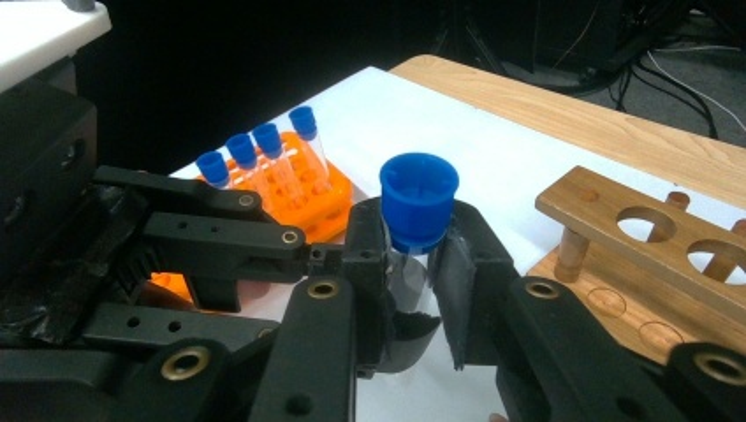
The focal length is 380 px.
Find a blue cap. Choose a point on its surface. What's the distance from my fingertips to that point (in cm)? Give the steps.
Where the fingertips would meet: at (402, 232), depth ≈ 11.2 cm
Blue cap: at (419, 201), depth ≈ 6.6 cm
Forward = object depth - fingertip depth = 6.6 - 11.2 = -4.6 cm
Right of the fingertips ≈ -0.1 cm
Down from the fingertips ≈ -0.8 cm
Straight-line distance = √(forward² + right² + down²) = √((-4.6)² + (-0.1)² + (-0.8)²) = 4.7 cm
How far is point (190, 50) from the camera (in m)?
0.826
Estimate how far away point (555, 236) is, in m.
0.281
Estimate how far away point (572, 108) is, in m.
0.417
